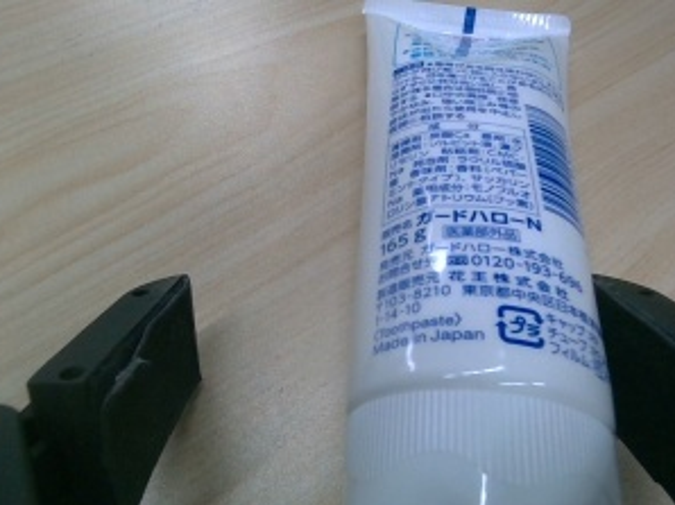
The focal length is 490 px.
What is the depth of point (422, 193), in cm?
8.6
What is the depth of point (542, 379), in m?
0.065
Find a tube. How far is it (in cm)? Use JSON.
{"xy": [483, 465], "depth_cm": 6.1}
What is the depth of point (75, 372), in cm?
6.3
